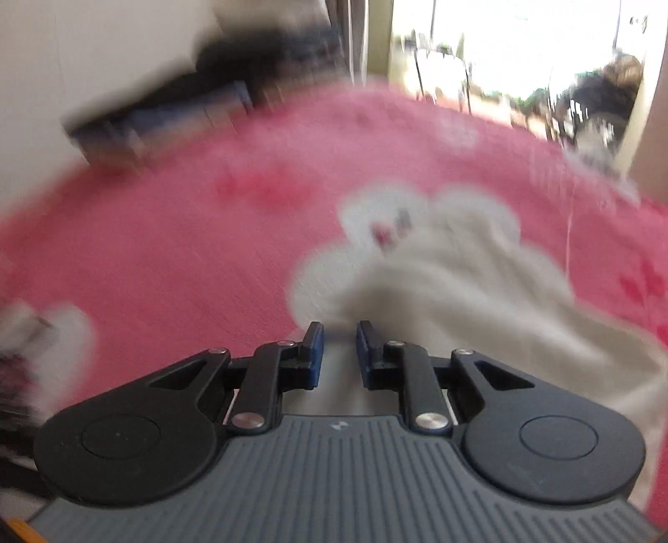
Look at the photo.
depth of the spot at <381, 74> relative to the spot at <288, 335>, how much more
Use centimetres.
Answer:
About 156.7 cm
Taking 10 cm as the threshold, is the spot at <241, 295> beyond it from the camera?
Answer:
Yes
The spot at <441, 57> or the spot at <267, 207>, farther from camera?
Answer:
The spot at <441, 57>
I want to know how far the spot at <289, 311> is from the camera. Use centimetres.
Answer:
About 22.0 cm
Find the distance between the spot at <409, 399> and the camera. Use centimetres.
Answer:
About 6.5 cm
